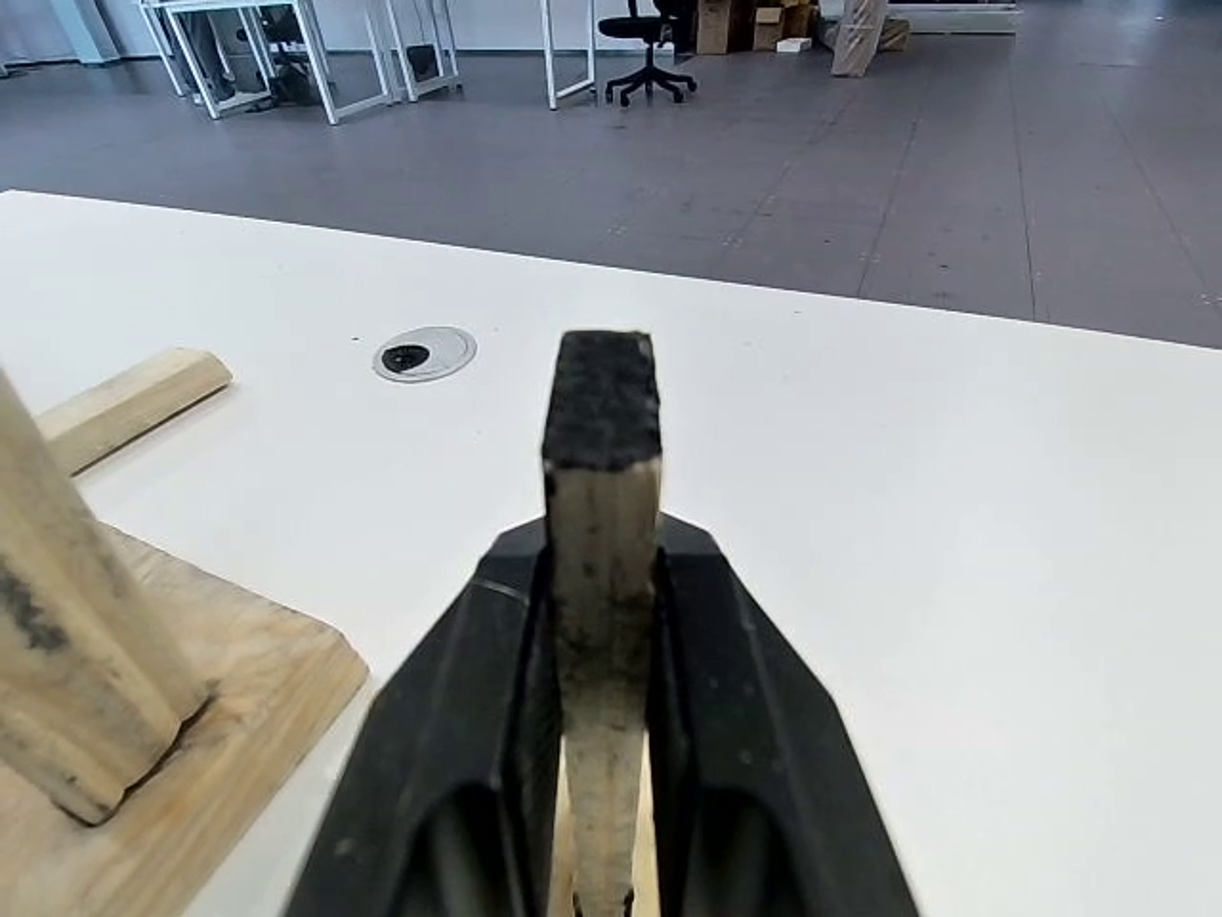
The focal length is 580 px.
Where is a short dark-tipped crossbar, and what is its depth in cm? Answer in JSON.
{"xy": [604, 535], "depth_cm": 6.6}
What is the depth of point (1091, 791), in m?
0.15
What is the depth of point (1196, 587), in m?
0.20
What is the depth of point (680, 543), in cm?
7.8
